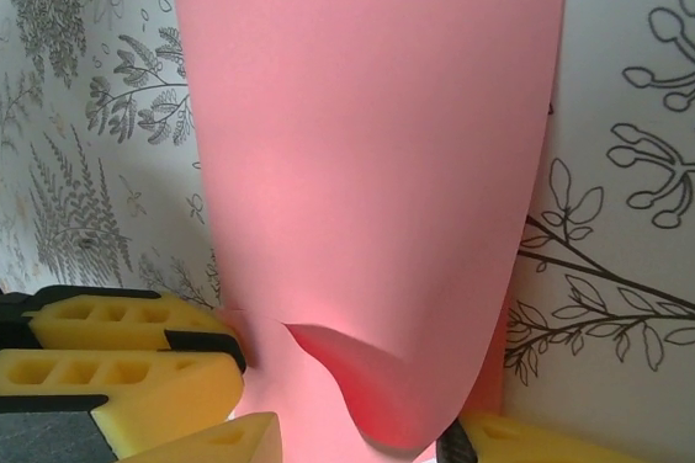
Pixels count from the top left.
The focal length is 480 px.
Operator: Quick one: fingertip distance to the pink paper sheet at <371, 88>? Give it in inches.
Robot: About 2.6 in
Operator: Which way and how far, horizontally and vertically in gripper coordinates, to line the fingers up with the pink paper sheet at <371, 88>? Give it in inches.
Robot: Right 0.1 in, then up 2.4 in
